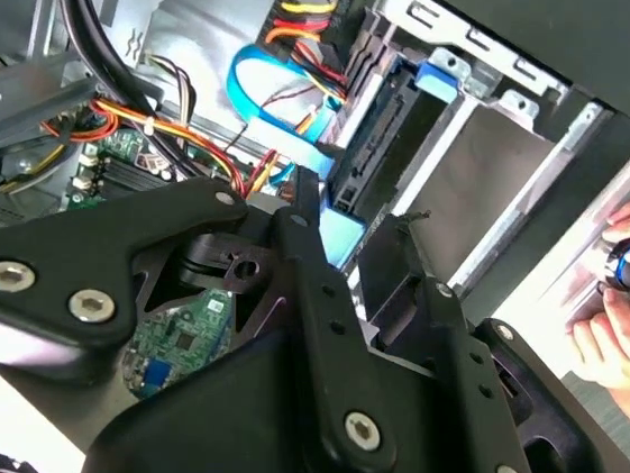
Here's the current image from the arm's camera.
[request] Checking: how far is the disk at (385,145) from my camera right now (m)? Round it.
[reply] Maybe 0.20m.
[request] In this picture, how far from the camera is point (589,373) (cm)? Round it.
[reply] The camera is 43cm from point (589,373).
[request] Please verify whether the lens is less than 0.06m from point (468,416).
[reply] Nope
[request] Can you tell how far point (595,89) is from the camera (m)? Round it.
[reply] The camera is 0.17m from point (595,89).
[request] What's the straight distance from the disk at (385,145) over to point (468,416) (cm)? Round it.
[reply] They're about 14cm apart.
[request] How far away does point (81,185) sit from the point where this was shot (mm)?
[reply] I'd estimate 329mm.
